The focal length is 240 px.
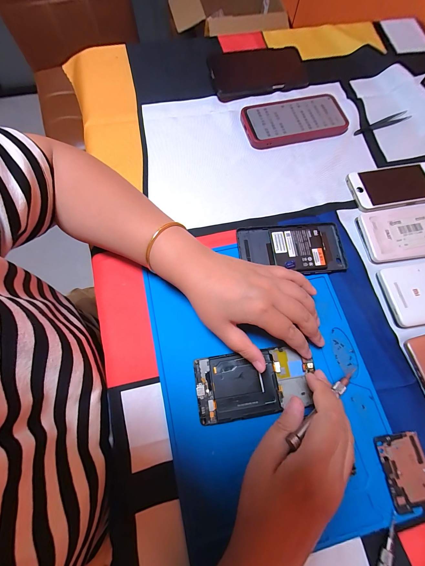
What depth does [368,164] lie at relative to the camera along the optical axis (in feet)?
1.154

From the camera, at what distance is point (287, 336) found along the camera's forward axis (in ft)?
0.774

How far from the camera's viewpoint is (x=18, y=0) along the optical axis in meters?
0.734

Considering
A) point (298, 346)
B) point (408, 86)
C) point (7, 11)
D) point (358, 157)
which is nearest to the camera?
point (298, 346)

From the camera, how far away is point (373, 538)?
0.230m

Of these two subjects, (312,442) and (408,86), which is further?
(408,86)

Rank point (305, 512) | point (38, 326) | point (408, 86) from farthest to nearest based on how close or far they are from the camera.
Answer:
point (408, 86) > point (38, 326) > point (305, 512)

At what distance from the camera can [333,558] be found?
0.713 ft

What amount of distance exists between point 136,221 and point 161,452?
24.3 cm

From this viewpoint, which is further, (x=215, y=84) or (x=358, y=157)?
(x=215, y=84)

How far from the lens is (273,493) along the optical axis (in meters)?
0.179

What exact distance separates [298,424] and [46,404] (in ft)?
0.755

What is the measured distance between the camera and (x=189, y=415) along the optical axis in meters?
0.248

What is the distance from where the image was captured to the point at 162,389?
258 millimetres

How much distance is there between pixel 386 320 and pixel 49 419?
380 mm

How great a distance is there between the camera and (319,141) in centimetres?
37.1

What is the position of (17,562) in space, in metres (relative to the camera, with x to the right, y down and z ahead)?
(-0.131, 0.189, 0.159)

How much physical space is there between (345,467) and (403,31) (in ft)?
2.407

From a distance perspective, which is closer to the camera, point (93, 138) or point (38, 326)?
point (38, 326)

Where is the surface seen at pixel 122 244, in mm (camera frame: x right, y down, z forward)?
(-98, -42, 257)

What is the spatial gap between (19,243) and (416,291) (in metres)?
0.466

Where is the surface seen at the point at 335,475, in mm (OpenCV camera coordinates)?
(93, 146, 179)

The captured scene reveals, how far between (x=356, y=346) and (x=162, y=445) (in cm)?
24.0
